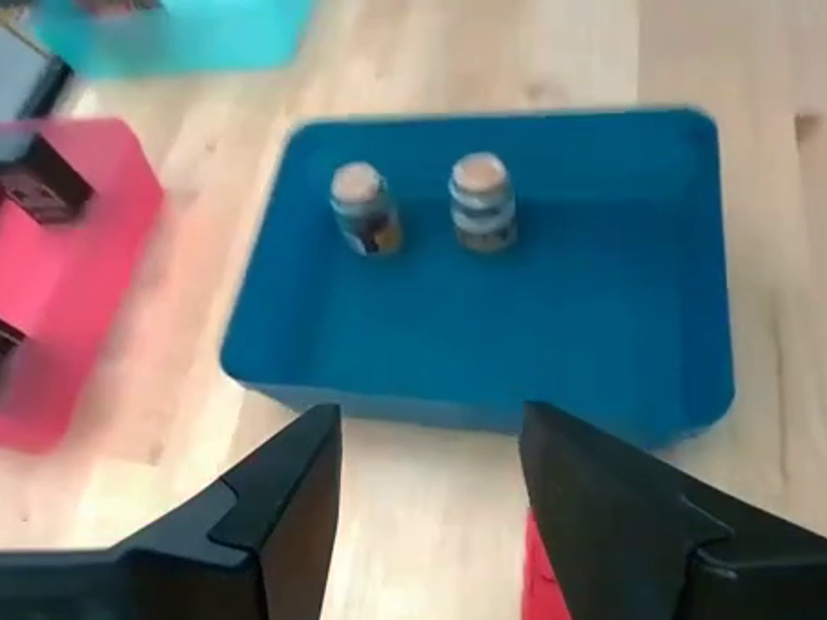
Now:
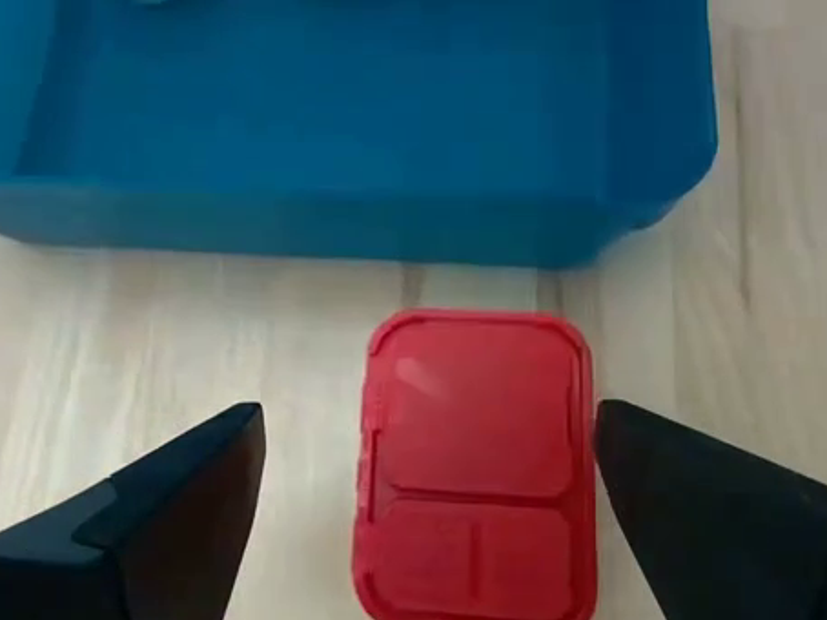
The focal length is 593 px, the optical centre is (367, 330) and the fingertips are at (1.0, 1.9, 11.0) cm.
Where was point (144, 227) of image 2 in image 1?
[379, 413]
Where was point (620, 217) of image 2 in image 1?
[677, 431]
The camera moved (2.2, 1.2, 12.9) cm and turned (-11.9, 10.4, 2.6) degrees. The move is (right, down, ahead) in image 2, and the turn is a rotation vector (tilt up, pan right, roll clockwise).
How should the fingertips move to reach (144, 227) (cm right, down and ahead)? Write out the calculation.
In image 1: (379, 413)
Lens distortion: small
Corrected for the turn = (379, 413) rotated by (11.9, -10.4, -2.6) degrees = (271, 291)
Parallax in x = 271 − 144 = 127 px
Pixels from centre = 271 − 367 = -96 px
Depth = (focal length × move right − pixels from centre × move ahead) ÷ parallax = (593 × 2.2 − (-96) × 12.9) ÷ 127 = (1304.6 − (-1238.4)) ÷ 127 = 2543 ÷ 127 = 20.0 cm
Right of the camera = (x − centre x) × depth ÷ focal length = (144 − 367) × 20.0 ÷ 593 = -7.5 cm
Down from the camera = (y − centre y) × depth ÷ focal length = (227 − 330) × 20.0 ÷ 593 = -3.5 cm
Offset = (right, down, depth) − fingertips = (-7.5, -3.5, 20.0) − (1.0, 1.9, 11.0) = (-8.5, -5.4, 9.0) cm
Between the fingers? no
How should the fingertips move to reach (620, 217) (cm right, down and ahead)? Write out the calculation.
In image 1: (677, 431)
Lens distortion: small
Corrected for the turn = (677, 431) rotated by (11.9, -10.4, -2.6) degrees = (549, 293)
Parallax in y = 293 − 217 = 76 px
Pixels from centre = 293 − 330 = -37 px
Depth = (focal length × move down − pixels from centre × move ahead) ÷ parallax = (593 × 1.2 − (-37) × 12.9) ÷ 76 = (711.6 − (-477.3)) ÷ 76 = 1188.9 ÷ 76 = 15.6 cm
Right of the camera = (x − centre x) × depth ÷ focal length = (620 − 367) × 15.6 ÷ 593 = 6.7 cm
Down from the camera = (y − centre y) × depth ÷ focal length = (217 − 330) × 15.6 ÷ 593 = -3.0 cm
Offset = (right, down, depth) − fingertips = (6.7, -3.0, 15.6) − (1.0, 1.9, 11.0) = (5.7, -4.9, 4.6) cm
Between the fingers? no
